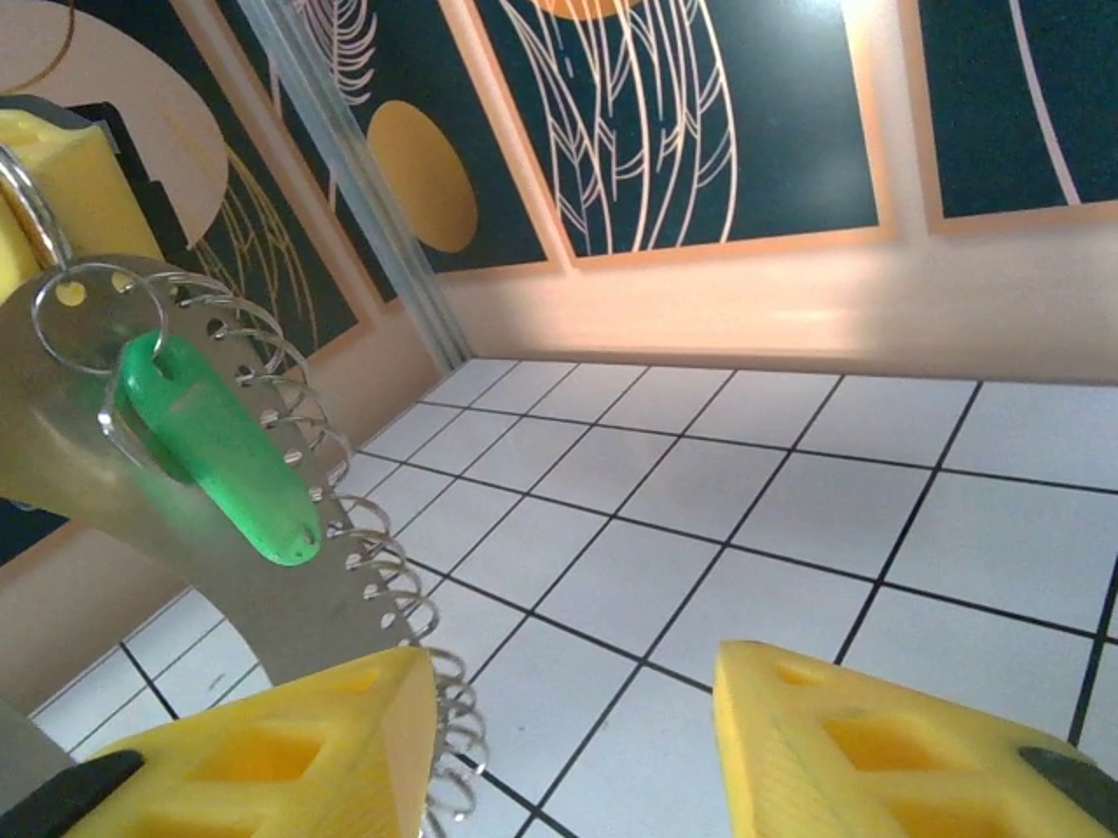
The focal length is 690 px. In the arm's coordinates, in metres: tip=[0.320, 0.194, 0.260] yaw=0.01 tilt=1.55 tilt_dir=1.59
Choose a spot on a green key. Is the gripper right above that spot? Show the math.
Green key: pixel (177, 393)
Going straight down, the gripper lands: below the picture
Error right in the picture ≈ -0.079 m
Error up in the picture ≈ 0.075 m
Picture right, in the arm's axes = (cos(yaw), sin(yaw)) = (cos(0.01), sin(0.01)) = (1.000, 0.010)
Picture up, in the arm's axes = (-sin(yaw), cos(yaw)) = (-0.010, 1.000)
Move = error right * picture right + error up * picture up = -0.079 * (1.000, 0.010) + 0.075 * (-0.010, 1.000) = (-0.080, 0.074) m
Goal = tip + move = (0.320, 0.194) + (-0.080, 0.074) = (0.240, 0.268) m
Distance to move = sqrt((-0.080)^2 + 0.074^2) = 0.109 m
Lined up (within 0.02 m)? 0.109 >= 0.02, so no
